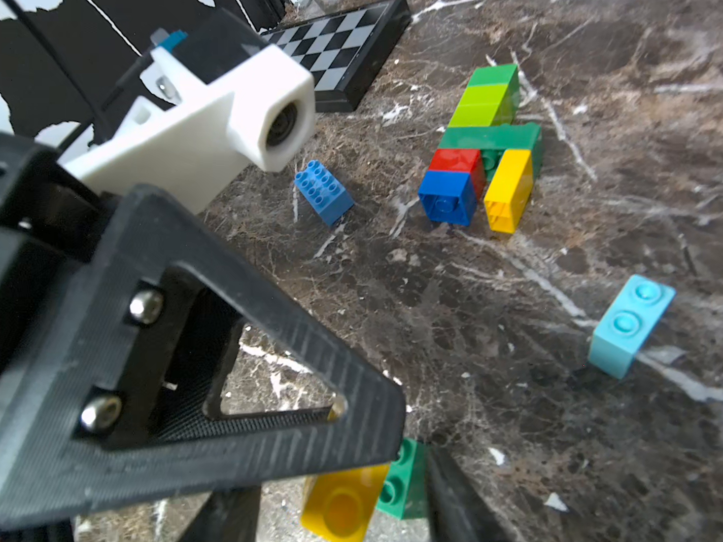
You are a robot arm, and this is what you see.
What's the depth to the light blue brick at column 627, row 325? about 0.15 m
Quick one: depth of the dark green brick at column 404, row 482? about 0.16 m
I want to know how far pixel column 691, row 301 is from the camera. about 0.18 m
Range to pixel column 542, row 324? about 0.20 m
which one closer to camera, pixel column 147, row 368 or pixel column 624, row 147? pixel column 147, row 368
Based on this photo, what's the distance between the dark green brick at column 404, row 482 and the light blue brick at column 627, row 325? about 0.11 m
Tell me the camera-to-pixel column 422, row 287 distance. about 0.25 m
